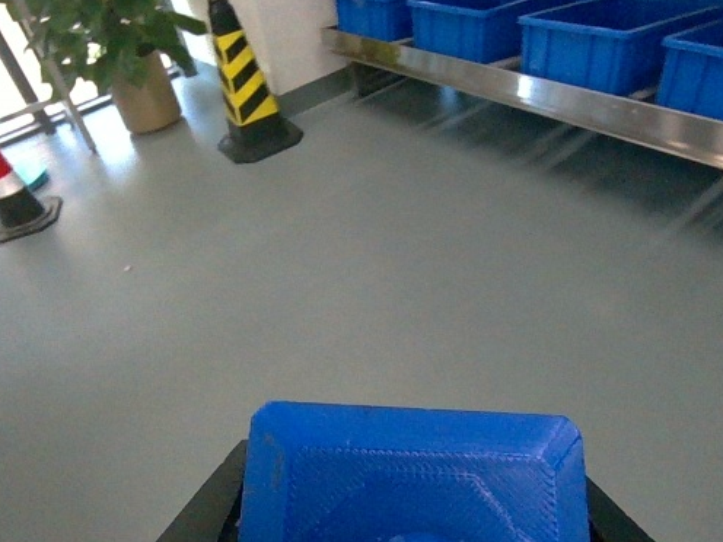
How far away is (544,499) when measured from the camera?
0.067 m

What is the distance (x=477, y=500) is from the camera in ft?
0.221

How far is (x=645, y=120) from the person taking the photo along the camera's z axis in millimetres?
1542

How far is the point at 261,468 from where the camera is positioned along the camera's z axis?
7.1cm

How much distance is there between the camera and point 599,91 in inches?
65.67

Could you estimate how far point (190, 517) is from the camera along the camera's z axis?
60mm

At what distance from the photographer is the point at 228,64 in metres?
2.454

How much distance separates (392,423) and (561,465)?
21 mm

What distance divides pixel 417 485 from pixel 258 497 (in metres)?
0.019

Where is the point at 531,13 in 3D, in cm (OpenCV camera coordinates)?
(50.5, -76.6, 181.0)

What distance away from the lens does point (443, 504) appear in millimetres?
67

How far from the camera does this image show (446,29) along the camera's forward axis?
2071 millimetres

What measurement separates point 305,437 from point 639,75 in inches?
72.04

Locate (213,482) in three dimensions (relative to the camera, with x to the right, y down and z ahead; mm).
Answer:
(-17, 25, 67)

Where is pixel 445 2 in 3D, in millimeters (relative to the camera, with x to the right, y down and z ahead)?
(311, -999, 2260)
